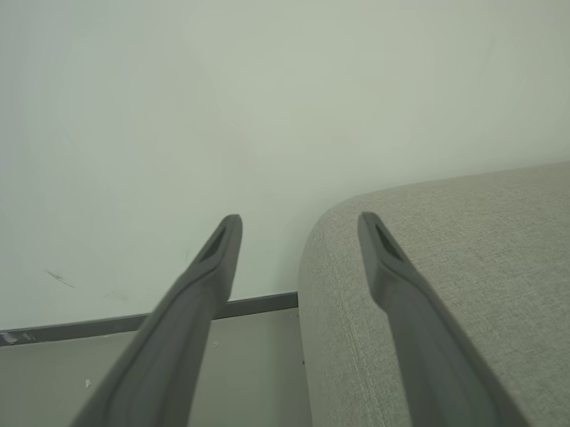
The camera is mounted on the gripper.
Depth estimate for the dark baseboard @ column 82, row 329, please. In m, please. 0.628 meters
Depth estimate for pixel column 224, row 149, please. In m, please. 0.434 meters
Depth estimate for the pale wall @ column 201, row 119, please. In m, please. 0.408 meters
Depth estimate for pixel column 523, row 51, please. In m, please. 0.379 meters
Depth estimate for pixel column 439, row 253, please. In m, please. 0.242 meters
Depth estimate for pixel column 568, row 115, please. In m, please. 0.431 meters
